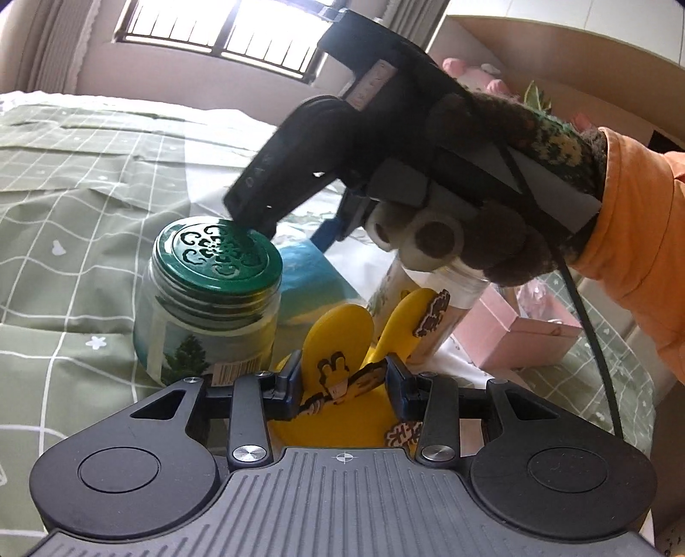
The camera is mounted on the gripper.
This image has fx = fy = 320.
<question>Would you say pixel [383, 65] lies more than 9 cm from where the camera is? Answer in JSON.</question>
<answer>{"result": true}</answer>
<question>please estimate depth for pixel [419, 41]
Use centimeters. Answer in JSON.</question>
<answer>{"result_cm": 169.6}</answer>
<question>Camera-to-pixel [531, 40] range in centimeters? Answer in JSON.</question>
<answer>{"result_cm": 89.5}</answer>
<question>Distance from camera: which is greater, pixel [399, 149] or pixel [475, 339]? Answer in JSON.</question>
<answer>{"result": "pixel [475, 339]"}</answer>
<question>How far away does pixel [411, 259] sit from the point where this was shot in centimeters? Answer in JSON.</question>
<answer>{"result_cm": 14.9}</answer>
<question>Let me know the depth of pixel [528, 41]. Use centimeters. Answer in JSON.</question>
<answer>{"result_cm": 91.4}</answer>
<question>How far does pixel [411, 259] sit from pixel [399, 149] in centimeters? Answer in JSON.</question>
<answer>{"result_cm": 5.5}</answer>
